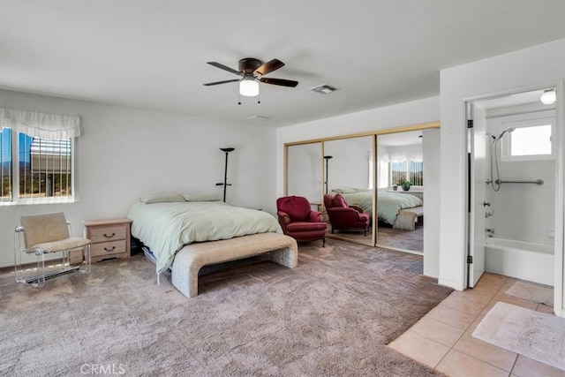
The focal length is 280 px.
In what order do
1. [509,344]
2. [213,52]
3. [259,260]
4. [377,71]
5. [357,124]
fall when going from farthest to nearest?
[357,124]
[259,260]
[377,71]
[213,52]
[509,344]

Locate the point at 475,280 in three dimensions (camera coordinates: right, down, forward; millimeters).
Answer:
(2199, 1047, 3201)

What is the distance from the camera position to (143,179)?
502 centimetres

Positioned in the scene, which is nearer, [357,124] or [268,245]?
[268,245]

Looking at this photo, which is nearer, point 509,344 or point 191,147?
point 509,344

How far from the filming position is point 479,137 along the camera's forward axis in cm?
326

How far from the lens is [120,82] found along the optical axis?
11.7 feet

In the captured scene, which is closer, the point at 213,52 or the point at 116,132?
the point at 213,52

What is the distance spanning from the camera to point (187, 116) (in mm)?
5535

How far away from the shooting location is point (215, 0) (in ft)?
6.26

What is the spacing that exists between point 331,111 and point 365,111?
0.62 metres

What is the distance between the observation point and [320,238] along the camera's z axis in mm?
4969

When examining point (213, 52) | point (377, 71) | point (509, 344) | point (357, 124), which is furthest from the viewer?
point (357, 124)

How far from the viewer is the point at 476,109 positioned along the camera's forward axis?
3121 millimetres

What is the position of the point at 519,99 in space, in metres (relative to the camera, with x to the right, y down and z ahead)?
(3.28, -1.23, 3.89)

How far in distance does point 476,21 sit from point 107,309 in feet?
13.1

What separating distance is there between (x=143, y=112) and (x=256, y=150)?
2.51 metres

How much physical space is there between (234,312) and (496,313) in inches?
93.6

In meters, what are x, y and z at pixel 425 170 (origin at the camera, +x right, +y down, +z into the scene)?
(1.86, -0.23, 3.63)

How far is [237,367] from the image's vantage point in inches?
72.3

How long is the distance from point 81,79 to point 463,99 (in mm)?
4407

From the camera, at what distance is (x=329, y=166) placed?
19.2 feet

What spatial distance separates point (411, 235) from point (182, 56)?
4.78m
